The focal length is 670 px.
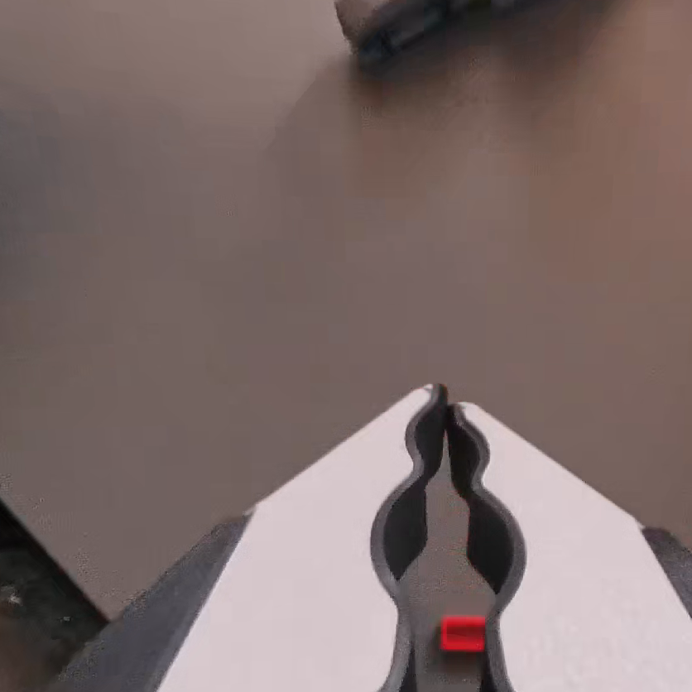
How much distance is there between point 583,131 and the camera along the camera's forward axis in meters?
0.217

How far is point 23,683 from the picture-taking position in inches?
8.45

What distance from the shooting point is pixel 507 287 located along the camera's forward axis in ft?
0.657

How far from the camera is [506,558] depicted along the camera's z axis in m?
0.091

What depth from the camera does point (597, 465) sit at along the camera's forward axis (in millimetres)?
167

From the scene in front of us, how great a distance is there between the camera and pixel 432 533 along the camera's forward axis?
17.3 cm

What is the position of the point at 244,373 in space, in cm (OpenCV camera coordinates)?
(-2.9, 1.1, 21.4)

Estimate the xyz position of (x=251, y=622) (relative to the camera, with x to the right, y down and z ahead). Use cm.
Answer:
(-1.1, 3.3, 7.8)

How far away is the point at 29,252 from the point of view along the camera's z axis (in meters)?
0.262

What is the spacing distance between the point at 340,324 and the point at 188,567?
13.0 centimetres

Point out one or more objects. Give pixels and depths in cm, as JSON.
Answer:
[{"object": "worktop", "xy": [521, 223], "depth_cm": 20.9}]

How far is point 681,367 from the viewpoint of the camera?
17.3 centimetres
